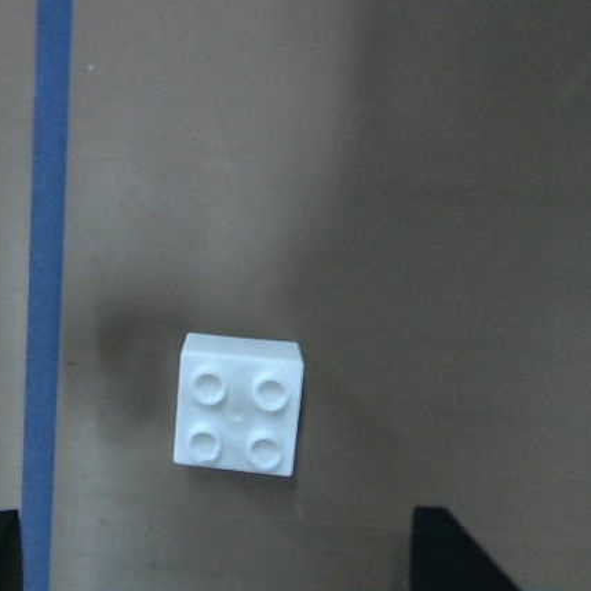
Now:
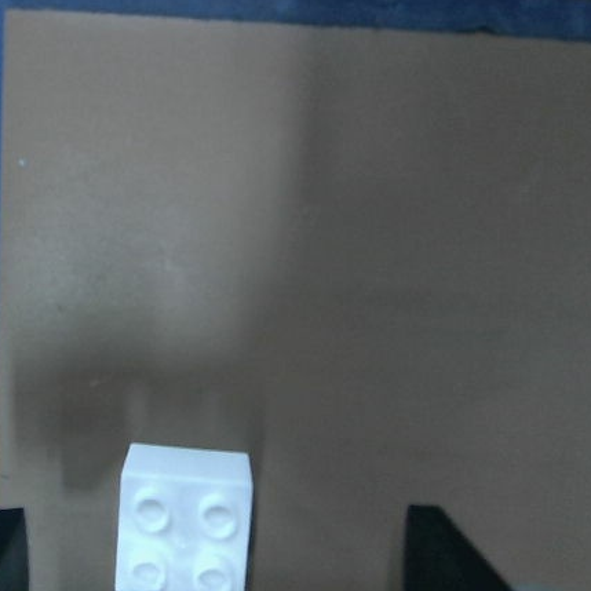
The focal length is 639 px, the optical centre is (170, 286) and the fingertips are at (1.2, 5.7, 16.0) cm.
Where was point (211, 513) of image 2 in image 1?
[264, 388]
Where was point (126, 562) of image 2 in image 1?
[184, 432]
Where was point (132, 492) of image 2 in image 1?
[192, 368]
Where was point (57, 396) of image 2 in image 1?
[119, 288]
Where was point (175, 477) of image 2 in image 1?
[231, 356]
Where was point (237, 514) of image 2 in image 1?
[289, 389]
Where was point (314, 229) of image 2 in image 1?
[367, 130]
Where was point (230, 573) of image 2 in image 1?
[281, 444]
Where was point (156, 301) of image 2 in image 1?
[213, 197]
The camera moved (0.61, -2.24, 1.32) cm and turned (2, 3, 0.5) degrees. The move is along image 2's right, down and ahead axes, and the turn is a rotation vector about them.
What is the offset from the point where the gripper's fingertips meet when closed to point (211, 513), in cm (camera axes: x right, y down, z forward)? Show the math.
In image 1: (264, 388)
Lens distortion: small
Without the rotation = (264, 388) rotated by (-2, -3, -0.5) degrees = (231, 410)
Disparity in y = 410 - 513 = -103 px
Pixels from centre = 410 - 286 = 124 px
Depth = (focal length * move down - pixels from centre * move ahead) / disparity = (639 * (-2.24) - 124 * 1.32) / (-103) = (-1431.36 - 163.68) / (-103) = -1595.04 / (-103) = 15.5 cm
Right of the camera = (x - centre x) * depth / focal length = (211 - 170) * 15.5 / 639 = 1.0 cm
Down from the camera = (y - centre y) * depth / focal length = (513 - 286) * 15.5 / 639 = 5.5 cm
From the fingertips = (right, down, depth) - fingertips = (1.0, 5.5, 15.5) - (1.2, 5.7, 16.0) = (-0.2, -0.2, -0.5) cm
Is that point where the fingertips would close? yes
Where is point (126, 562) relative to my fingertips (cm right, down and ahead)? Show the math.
In image 1: (184, 432)
Lens distortion: small
Without the rotation = (184, 432) rotated by (-2, -3, -0.5) degrees = (152, 456)
Disparity in y = 456 - 562 = -106 px
Pixels from centre = 456 - 286 = 170 px
Depth = (focal length * move down - pixels from centre * move ahead) / disparity = (639 * (-2.24) - 170 * 1.32) / (-106) = (-1431.36 - 224.4) / (-106) = -1655.76 / (-106) = 15.6 cm
Right of the camera = (x - centre x) * depth / focal length = (126 - 170) * 15.6 / 639 = -1.1 cm
Down from the camera = (y - centre y) * depth / focal length = (562 - 286) * 15.6 / 639 = 6.7 cm
From the fingertips = (right, down, depth) - fingertips = (-1.1, 6.7, 15.6) - (1.2, 5.7, 16.0) = (-2.3, 1.0, -0.4) cm
Is that point where the fingertips would close? maybe
